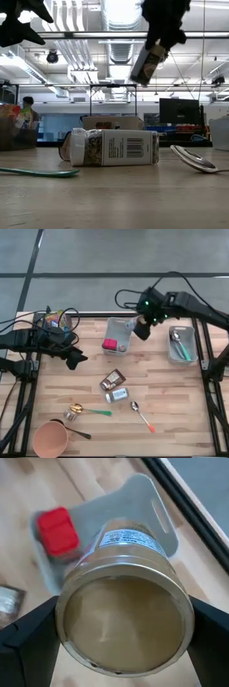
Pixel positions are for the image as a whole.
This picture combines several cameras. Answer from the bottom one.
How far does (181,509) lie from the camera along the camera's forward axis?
384 millimetres

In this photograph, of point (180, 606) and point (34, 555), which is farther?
point (34, 555)

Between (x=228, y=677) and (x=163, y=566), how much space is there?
1.71 inches

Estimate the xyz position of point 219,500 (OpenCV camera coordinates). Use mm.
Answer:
(616, -424, 1236)

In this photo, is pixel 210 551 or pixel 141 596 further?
pixel 210 551

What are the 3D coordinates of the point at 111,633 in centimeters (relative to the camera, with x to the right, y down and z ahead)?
(-0.1, 2.7, 9.2)

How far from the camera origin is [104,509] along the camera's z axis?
0.374 m

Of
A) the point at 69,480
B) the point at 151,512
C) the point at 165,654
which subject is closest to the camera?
the point at 165,654

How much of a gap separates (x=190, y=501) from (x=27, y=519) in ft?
0.993

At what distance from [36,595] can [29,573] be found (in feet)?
0.140

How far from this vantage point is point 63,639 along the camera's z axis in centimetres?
9.0

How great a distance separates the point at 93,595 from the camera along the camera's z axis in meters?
0.085

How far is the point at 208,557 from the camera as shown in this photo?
37.4 centimetres

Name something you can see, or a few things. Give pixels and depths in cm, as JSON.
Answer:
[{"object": "red lid", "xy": [57, 530], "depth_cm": 28.9}]

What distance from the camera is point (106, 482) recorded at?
0.396 metres

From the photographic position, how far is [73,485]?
1.294 feet

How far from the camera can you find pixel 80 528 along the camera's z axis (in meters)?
0.373

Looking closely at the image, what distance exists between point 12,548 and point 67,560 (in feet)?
0.433
